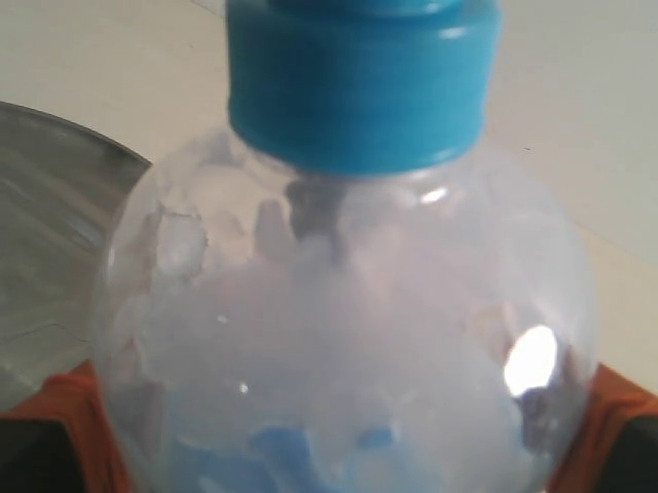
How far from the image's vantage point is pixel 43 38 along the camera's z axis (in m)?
0.375

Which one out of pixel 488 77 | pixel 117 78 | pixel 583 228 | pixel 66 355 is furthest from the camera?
pixel 583 228

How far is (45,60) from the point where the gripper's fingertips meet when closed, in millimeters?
346

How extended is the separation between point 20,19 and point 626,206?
565mm

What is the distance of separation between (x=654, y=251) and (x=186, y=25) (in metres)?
0.526

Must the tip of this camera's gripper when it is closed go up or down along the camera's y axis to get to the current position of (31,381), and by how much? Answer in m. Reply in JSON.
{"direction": "down", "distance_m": 0.031}

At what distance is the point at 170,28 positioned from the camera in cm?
45.9

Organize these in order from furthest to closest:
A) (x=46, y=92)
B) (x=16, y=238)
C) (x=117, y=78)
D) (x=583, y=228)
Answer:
(x=583, y=228), (x=117, y=78), (x=46, y=92), (x=16, y=238)

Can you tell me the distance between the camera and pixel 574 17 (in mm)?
431

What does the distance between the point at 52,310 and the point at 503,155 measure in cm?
41.0

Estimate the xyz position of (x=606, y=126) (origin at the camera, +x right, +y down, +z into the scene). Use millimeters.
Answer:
(260, -94, 477)

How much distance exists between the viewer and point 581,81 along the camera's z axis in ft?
1.508

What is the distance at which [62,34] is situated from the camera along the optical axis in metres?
0.387

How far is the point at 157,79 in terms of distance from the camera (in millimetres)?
400

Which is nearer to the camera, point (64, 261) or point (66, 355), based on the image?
point (66, 355)

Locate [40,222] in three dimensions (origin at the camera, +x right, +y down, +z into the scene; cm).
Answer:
(-14.9, -0.2, 26.6)

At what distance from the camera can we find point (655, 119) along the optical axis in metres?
0.461

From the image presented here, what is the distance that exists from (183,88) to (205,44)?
0.082 metres

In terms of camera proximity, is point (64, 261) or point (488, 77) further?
point (488, 77)

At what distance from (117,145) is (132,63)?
12.3 centimetres

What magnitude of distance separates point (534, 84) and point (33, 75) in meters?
0.410

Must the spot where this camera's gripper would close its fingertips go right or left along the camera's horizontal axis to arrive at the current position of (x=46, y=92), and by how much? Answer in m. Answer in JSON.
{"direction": "left", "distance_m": 0.187}

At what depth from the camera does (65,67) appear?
363mm

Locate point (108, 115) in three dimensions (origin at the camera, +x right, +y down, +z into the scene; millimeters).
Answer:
(-149, -76, 349)

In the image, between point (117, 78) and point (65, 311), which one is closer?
point (65, 311)

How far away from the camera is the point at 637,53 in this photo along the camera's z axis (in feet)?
1.422

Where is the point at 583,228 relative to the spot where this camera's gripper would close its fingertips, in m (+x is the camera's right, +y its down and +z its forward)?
(0.271, -0.032, 0.422)
